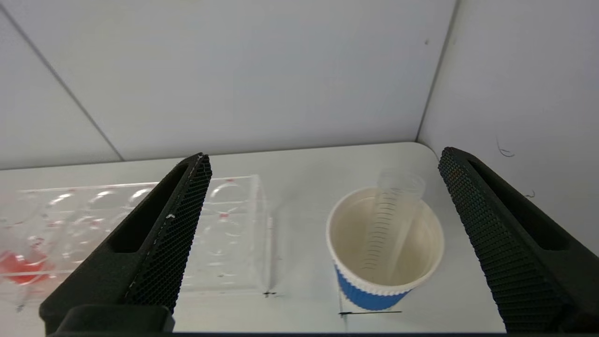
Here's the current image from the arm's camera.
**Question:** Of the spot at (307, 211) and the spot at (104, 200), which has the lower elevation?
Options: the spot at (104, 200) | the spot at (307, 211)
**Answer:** the spot at (307, 211)

